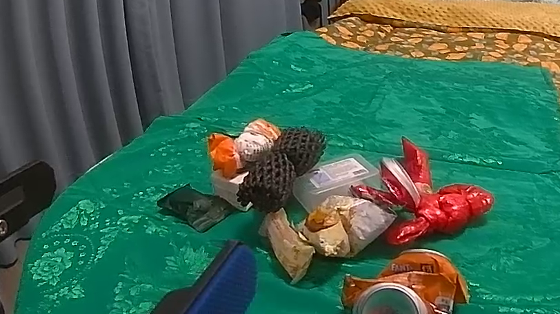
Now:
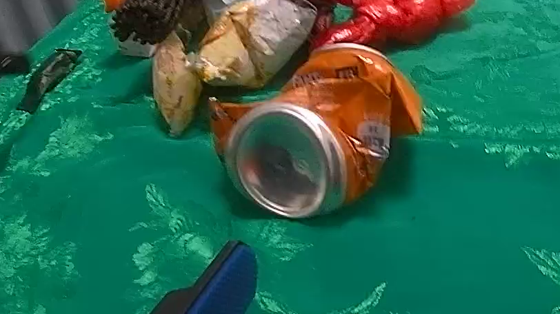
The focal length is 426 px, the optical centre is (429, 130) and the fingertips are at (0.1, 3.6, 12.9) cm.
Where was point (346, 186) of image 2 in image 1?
out of view
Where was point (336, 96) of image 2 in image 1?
[423, 281]
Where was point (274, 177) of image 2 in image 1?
out of view
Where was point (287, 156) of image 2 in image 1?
[395, 313]
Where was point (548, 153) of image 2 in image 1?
[534, 313]
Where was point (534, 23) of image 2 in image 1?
[530, 221]
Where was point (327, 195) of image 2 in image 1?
out of view
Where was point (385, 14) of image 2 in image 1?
[435, 216]
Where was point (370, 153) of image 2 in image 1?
[441, 312]
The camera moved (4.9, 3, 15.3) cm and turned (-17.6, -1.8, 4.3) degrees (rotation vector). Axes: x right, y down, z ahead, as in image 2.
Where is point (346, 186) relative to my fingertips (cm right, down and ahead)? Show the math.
Same point in image 1: out of view, so can't triangulate
Estimated depth ~ 16.8 cm
Right of the camera ~ -3.4 cm
Down from the camera ~ 2.3 cm
Offset = (right, down, depth) - fingertips = (-3.4, 2.3, 16.8) - (0.1, 3.6, 12.9) = (-3.5, -1.3, 3.9) cm
Between the fingers? no
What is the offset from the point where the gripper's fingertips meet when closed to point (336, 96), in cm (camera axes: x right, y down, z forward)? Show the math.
Same point in image 1: (423, 281)
Lens distortion: small
Corrected for the turn = (423, 281) rotated by (17.6, 1.8, -4.3) degrees = (442, 144)
Shift in x = 442 - 336 = 106 px
Pixels from centre = 442 - 429 = 13 px
Depth = (focal length * move right - pixels from centre * move ahead) / shift = (426 * 4.9 - 13 * 15.3) / 106 = (2087.4 - 198.9) / 106 = 1888.5 / 106 = 17.8 cm
Right of the camera = (x - centre x) * depth / focal length = (336 - 429) * 17.8 / 426 = -3.9 cm
Down from the camera = (y - centre y) * depth / focal length = (96 - 130) * 17.8 / 426 = -1.4 cm
Offset = (right, down, depth) - fingertips = (-3.9, -1.4, 17.8) - (0.1, 3.6, 12.9) = (-4.0, -5.0, 4.9) cm
Between the fingers? no
